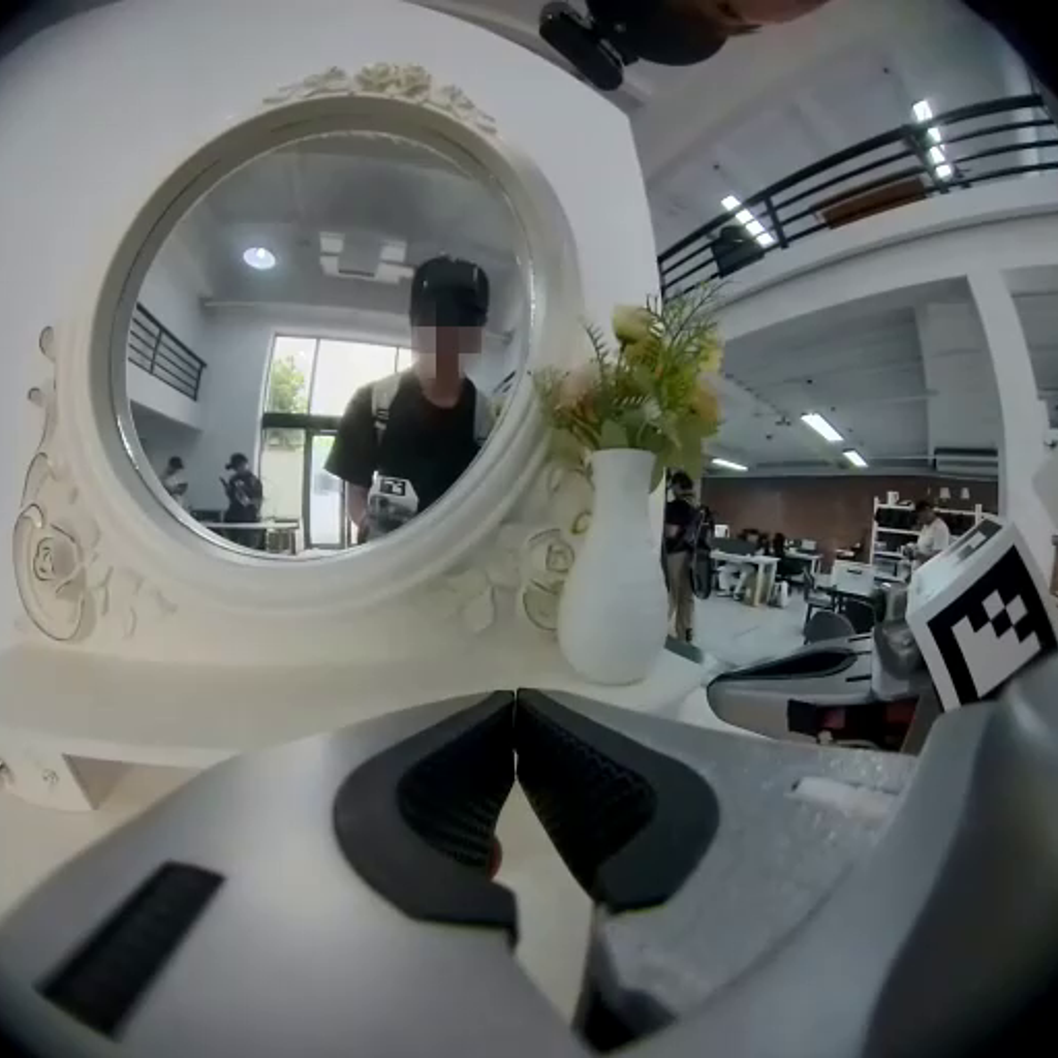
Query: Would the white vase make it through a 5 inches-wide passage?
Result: Yes.
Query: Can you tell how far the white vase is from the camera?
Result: The camera is separated from the white vase by 9.5 inches.
